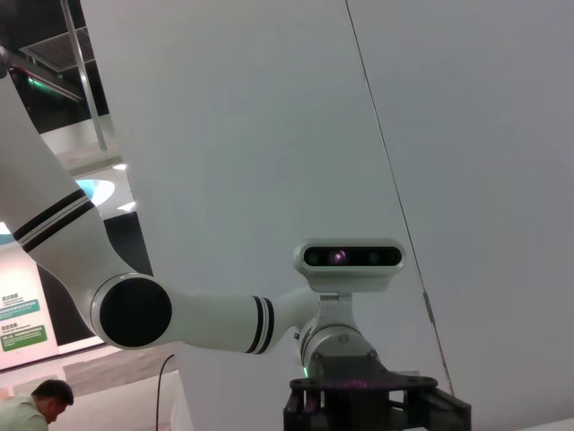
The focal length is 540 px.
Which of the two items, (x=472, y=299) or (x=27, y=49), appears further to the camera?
(x=27, y=49)

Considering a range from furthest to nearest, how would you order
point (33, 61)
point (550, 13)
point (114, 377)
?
point (33, 61) > point (114, 377) > point (550, 13)

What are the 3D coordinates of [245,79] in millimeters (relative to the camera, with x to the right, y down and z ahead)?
(-69, -200, 791)

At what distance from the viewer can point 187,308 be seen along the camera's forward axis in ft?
1.624

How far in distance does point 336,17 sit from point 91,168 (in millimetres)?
4586

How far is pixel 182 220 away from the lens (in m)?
0.824

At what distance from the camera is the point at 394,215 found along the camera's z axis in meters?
0.768

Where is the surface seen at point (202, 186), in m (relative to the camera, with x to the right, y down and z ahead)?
(-0.136, -0.046, 0.815)

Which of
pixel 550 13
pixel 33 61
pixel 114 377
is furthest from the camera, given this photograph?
pixel 33 61

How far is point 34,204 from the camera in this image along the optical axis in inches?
17.54

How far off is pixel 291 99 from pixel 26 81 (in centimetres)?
505.9

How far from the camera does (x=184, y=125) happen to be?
815mm

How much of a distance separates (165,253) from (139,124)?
201mm

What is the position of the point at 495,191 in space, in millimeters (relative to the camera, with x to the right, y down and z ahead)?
(275, -34, 743)

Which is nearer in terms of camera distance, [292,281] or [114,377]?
[292,281]

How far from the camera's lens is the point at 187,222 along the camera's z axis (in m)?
0.823

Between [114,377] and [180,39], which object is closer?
[180,39]

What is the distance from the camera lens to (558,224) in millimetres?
733

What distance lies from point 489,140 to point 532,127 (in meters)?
0.056

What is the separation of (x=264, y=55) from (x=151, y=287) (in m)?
0.435

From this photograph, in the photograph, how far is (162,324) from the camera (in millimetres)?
477

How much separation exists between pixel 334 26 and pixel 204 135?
0.796ft

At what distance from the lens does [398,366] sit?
782 millimetres
